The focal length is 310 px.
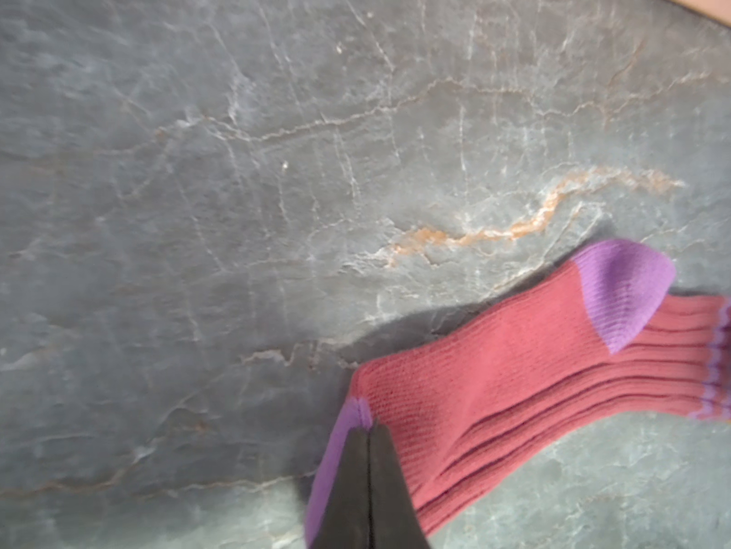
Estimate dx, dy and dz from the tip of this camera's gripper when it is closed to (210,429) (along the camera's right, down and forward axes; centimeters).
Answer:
(-4.7, -0.4, 0.0)

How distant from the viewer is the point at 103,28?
0.253ft

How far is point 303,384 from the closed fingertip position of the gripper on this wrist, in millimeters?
26

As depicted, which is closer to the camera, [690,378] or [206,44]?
[206,44]

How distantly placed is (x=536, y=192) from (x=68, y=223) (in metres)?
0.161

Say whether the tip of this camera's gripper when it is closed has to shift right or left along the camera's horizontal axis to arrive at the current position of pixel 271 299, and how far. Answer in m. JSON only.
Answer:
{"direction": "left", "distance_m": 0.029}

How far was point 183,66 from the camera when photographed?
8.4 cm

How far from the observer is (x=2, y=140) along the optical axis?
7.3 centimetres

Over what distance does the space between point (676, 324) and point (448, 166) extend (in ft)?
0.518

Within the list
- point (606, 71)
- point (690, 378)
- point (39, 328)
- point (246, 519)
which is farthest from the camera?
point (690, 378)

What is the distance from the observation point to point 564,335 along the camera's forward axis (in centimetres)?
14.3

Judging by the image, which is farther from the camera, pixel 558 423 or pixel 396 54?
pixel 558 423

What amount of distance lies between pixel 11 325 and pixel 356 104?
112 mm

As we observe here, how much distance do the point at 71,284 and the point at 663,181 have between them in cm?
25.2

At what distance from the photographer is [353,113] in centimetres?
10.2

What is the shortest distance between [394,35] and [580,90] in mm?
90

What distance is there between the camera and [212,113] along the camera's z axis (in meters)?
0.088

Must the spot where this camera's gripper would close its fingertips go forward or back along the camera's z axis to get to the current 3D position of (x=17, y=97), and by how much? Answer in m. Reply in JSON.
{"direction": "back", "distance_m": 0.023}

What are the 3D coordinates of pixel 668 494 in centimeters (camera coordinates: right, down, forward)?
(18.5, 12.5, 19.2)

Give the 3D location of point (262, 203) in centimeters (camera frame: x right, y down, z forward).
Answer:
(-3.2, -2.1, 9.5)

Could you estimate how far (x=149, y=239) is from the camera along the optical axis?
8.5 centimetres

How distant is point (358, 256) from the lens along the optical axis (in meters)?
0.108

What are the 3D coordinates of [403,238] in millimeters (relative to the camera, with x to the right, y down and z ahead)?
(14, -12, 113)

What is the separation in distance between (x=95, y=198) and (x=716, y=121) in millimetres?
290

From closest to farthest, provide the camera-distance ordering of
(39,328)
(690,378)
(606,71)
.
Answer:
(39,328)
(606,71)
(690,378)

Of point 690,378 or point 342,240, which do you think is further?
point 690,378

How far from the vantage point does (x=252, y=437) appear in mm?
101
